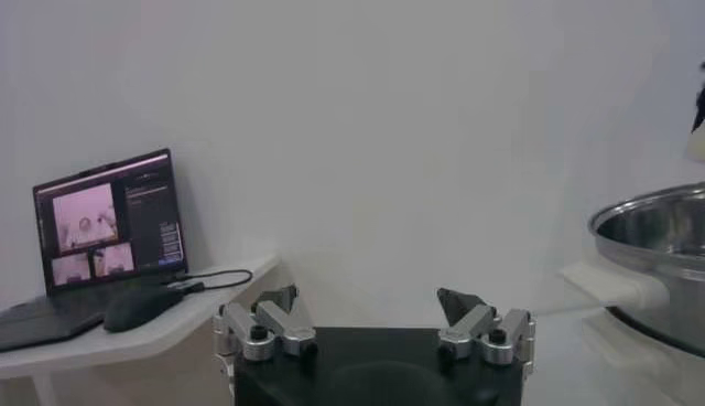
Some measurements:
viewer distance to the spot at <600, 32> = 0.59 m.
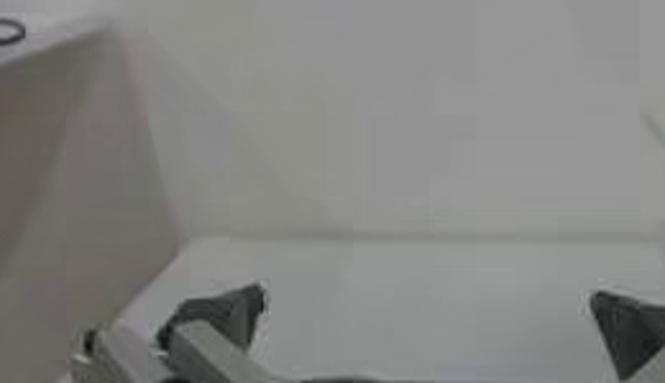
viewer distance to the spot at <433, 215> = 0.74 m.
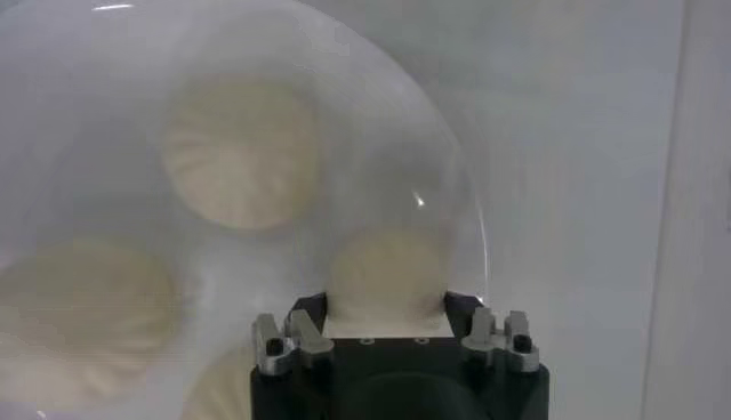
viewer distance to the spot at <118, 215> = 0.19 m.
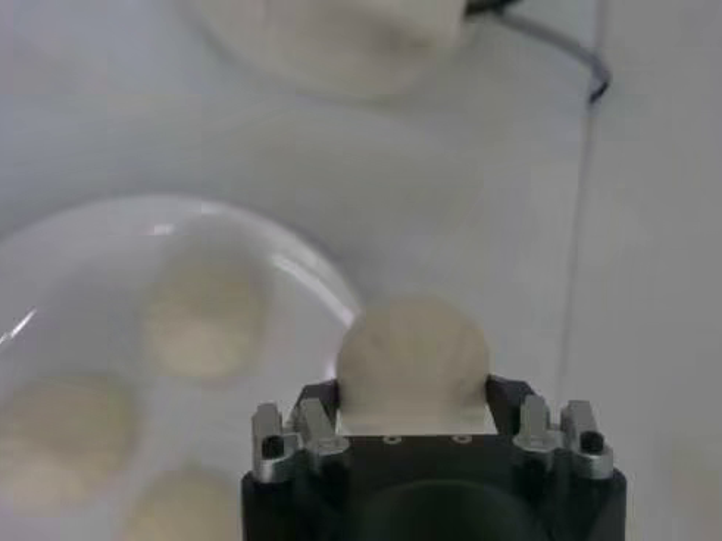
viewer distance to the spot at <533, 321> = 0.47 m.
